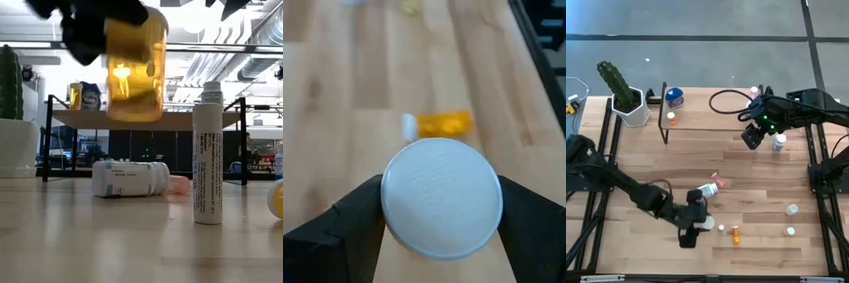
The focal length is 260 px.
The point at (x=329, y=17) is at a depth of 332 mm.
In this image, the depth of the white cap @ (x=442, y=196) is roughly 90 mm.
In camera coordinates, the point at (x=458, y=34) has a depth of 338 mm.
The image puts the point at (x=468, y=246) at a depth of 83 mm.
The camera sees the point at (x=531, y=181) at a depth of 242 mm.
In the real scene, the white cap @ (x=442, y=196) and the point at (x=531, y=181) are separated by 180 mm, point to point.
The z-distance from the camera to the point at (x=513, y=198) is 85 mm.
The depth of the point at (x=543, y=19) is 532 mm.
